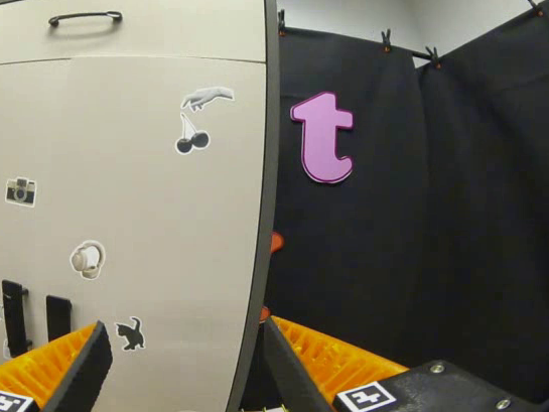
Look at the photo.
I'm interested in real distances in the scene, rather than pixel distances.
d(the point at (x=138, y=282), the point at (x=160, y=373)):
15.5 centimeters.
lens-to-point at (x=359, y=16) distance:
141.5 centimeters.
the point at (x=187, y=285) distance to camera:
36.1 centimeters.
